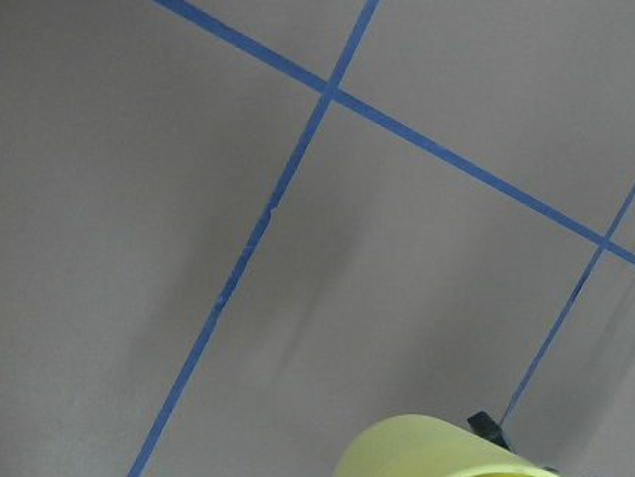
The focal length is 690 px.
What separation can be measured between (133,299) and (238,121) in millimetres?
153

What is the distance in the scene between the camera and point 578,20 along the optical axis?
61.7cm

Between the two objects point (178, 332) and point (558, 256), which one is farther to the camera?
point (558, 256)

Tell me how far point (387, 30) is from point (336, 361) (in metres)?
0.29

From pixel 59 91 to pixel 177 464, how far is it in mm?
325

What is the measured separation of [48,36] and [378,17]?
23.8 centimetres

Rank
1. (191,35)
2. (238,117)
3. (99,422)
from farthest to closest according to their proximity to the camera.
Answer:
(99,422), (238,117), (191,35)

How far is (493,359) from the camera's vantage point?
2.415ft

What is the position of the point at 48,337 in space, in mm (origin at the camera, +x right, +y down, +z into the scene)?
(-191, 70, 499)

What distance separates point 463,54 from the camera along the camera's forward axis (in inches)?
22.57

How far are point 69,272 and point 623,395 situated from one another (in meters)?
0.71

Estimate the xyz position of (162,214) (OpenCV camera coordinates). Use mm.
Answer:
(-112, -17, 504)

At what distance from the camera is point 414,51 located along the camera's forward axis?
55.1cm

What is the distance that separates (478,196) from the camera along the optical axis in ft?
2.10

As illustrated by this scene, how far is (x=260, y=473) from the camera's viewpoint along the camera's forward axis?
0.64 metres

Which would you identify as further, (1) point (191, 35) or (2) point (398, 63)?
(2) point (398, 63)

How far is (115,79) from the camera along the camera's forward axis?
0.45 meters

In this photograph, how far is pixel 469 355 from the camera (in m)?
0.72

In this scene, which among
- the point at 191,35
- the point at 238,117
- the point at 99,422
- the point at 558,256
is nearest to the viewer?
the point at 191,35

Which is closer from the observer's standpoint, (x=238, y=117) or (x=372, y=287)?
(x=238, y=117)

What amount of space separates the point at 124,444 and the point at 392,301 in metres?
0.26

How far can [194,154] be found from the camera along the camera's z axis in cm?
49.9

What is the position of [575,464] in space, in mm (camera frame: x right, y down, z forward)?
(329, 287, 887)
